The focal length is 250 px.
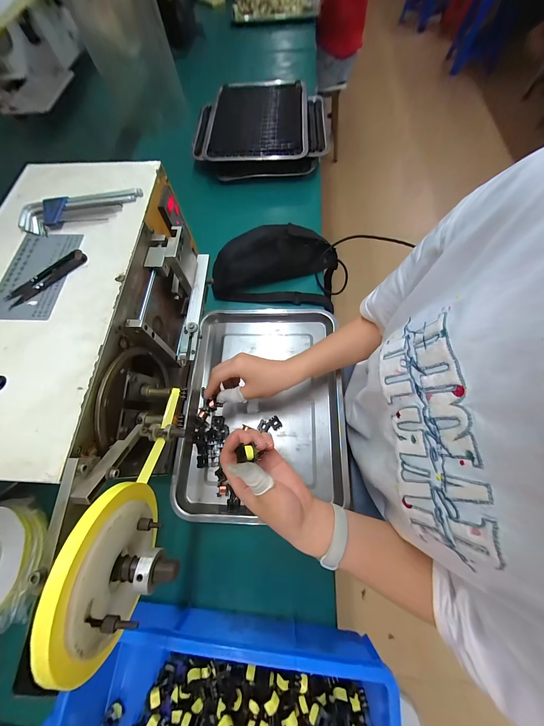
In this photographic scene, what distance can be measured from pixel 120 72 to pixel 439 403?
1.209 m

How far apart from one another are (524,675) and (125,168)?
0.703 m

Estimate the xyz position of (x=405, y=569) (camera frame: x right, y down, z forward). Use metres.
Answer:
(0.153, 0.237, 0.289)

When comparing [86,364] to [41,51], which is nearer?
[86,364]

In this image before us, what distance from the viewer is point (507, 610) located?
0.202 metres

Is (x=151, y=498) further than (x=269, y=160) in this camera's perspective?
No

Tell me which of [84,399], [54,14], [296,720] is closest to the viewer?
[84,399]

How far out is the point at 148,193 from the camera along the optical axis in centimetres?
35.4

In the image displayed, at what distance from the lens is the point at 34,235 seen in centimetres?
32.7

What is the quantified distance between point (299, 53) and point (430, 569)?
1635 mm

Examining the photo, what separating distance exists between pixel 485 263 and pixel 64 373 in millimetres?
403

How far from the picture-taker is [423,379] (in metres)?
0.250

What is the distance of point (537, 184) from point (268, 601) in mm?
556

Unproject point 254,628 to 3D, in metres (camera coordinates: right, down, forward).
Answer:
(-0.024, 0.353, 0.335)

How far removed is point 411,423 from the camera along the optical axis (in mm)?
266

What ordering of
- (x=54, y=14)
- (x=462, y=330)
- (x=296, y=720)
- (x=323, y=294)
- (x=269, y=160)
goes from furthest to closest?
(x=54, y=14), (x=269, y=160), (x=323, y=294), (x=296, y=720), (x=462, y=330)

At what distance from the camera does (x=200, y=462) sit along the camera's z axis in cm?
43.4

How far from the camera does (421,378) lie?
25.2 cm

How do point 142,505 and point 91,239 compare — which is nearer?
point 142,505

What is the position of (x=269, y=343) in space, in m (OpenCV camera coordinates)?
(-0.005, -0.040, 0.526)

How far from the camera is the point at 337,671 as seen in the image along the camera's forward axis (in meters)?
0.270

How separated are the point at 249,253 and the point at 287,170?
0.328 metres

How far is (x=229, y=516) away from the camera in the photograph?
401 millimetres
